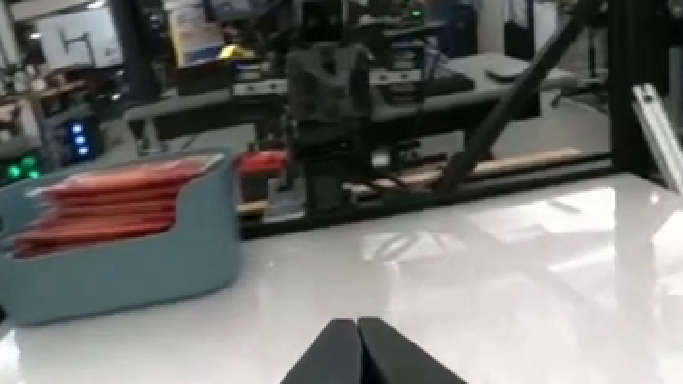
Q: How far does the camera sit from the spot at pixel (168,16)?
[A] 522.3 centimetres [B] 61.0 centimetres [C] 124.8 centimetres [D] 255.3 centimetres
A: [C] 124.8 centimetres
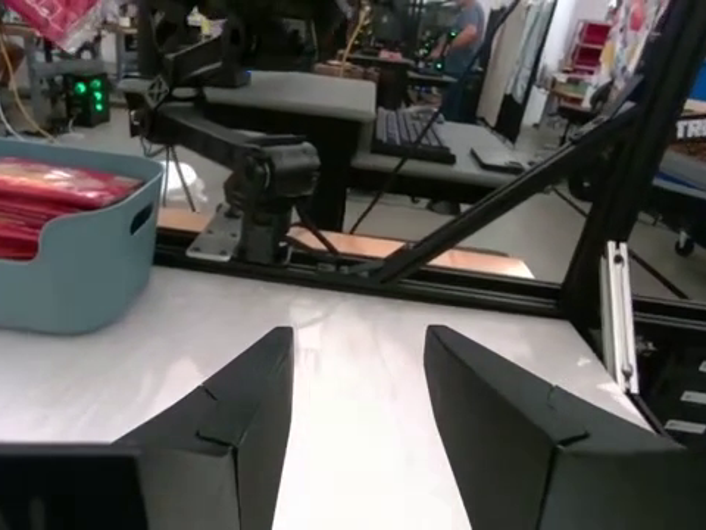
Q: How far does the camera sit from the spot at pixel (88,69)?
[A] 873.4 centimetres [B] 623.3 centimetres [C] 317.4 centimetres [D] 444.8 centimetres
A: [D] 444.8 centimetres
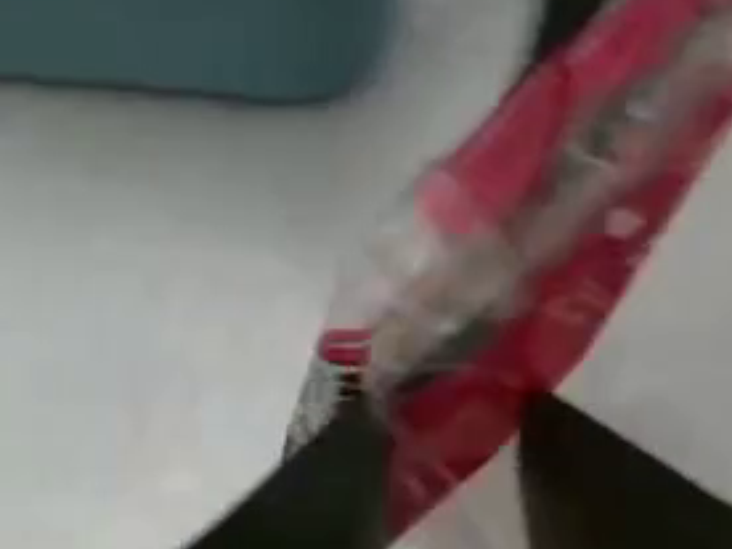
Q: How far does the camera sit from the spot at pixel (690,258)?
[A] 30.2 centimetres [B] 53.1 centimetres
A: [A] 30.2 centimetres
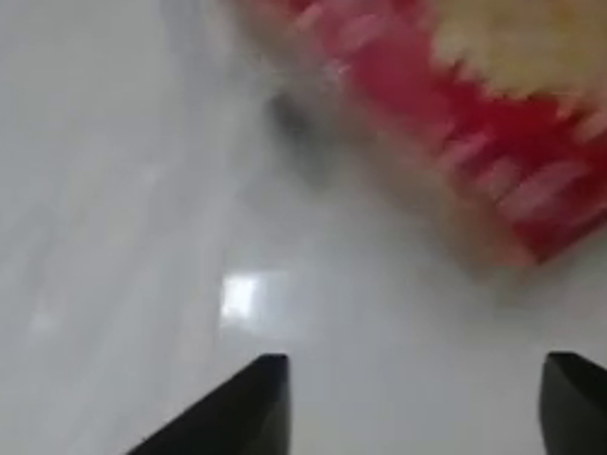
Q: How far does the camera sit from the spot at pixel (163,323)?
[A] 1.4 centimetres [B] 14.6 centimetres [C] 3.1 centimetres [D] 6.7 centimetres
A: [B] 14.6 centimetres
